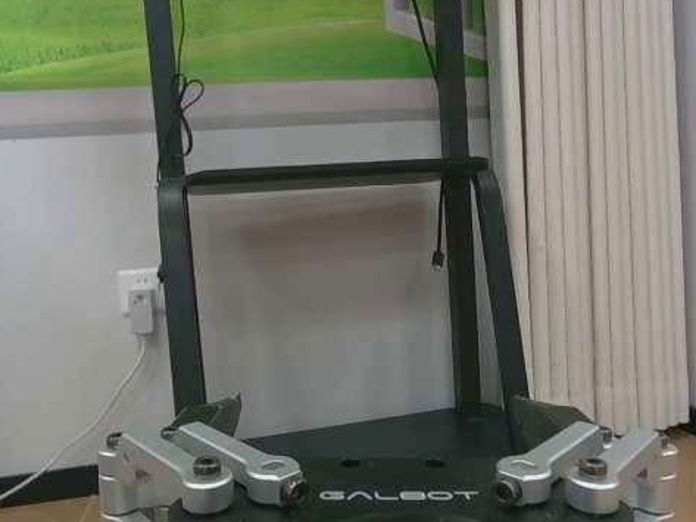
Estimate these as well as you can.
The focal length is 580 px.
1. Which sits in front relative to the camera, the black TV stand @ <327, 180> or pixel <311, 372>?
The black TV stand @ <327, 180>.
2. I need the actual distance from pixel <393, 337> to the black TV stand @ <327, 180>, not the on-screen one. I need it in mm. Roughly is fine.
445 mm.
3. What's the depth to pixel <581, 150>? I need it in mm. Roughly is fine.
1115 mm.
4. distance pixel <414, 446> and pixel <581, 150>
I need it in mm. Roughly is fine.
649 mm.
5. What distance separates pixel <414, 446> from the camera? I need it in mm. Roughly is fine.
1049 mm.
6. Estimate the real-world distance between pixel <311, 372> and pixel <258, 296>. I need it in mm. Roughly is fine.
195 mm.
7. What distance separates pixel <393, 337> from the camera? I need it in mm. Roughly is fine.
1224 mm.
